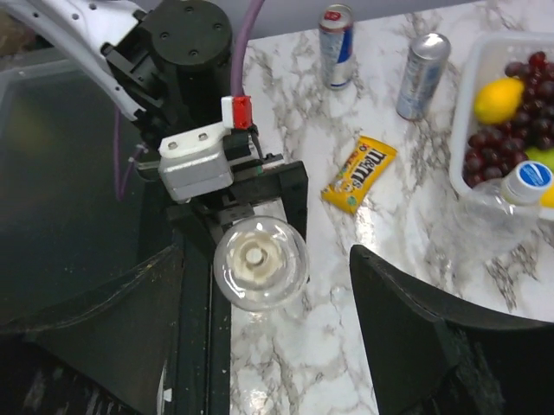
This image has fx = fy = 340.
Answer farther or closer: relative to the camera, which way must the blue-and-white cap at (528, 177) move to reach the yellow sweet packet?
farther
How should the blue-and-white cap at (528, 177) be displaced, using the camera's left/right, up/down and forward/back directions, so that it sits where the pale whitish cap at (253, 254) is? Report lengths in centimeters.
left 23 centimetres, down 5 centimetres and back 10 centimetres
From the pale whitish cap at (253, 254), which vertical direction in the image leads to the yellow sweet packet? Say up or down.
up
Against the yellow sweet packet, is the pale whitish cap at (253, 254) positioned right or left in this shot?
left
